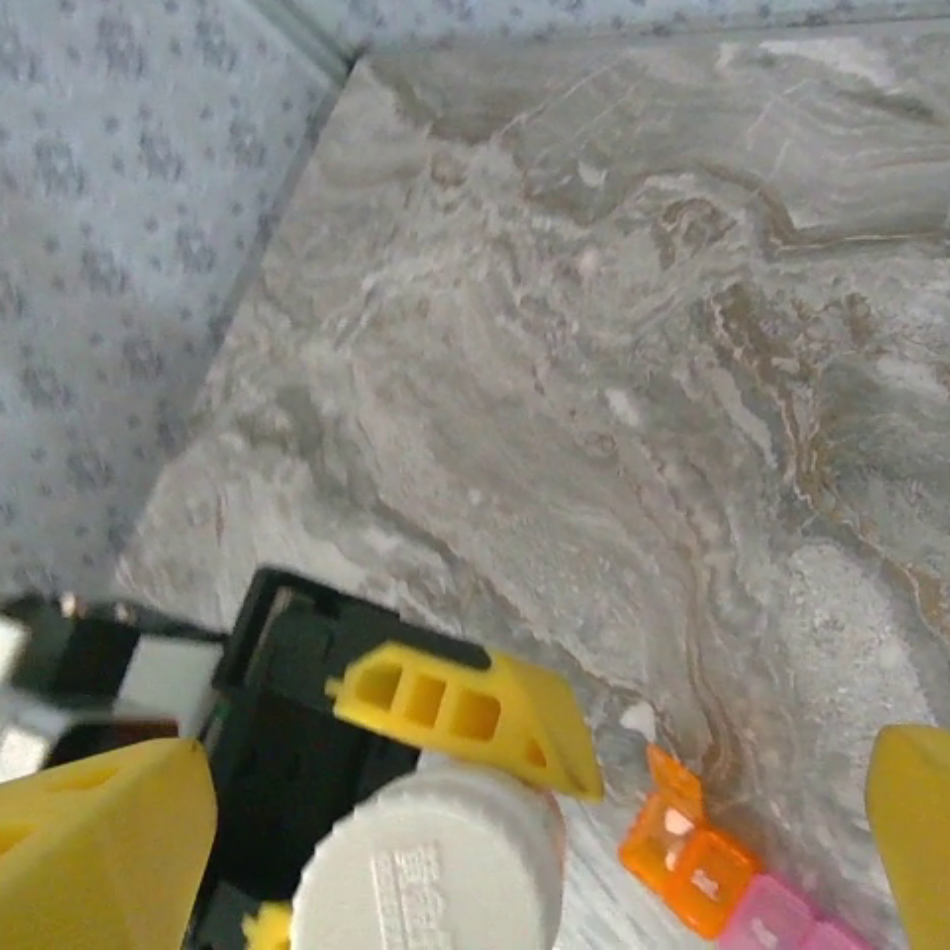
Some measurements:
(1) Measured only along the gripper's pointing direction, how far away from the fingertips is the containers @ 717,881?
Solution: 16.0 centimeters.
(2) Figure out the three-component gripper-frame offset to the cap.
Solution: Left by 1.7 centimeters, down by 3.5 centimeters, forward by 1.2 centimeters.
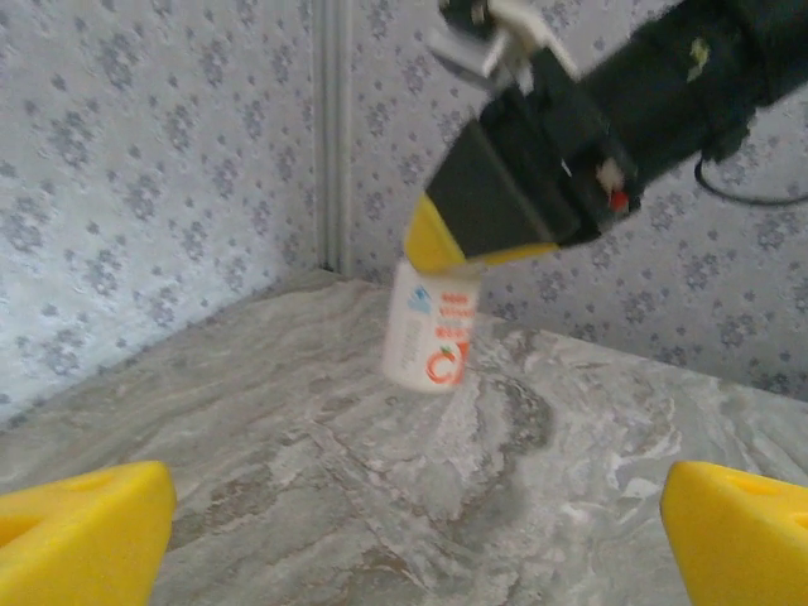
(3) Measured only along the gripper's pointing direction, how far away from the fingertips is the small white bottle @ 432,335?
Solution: 14.3 centimeters.
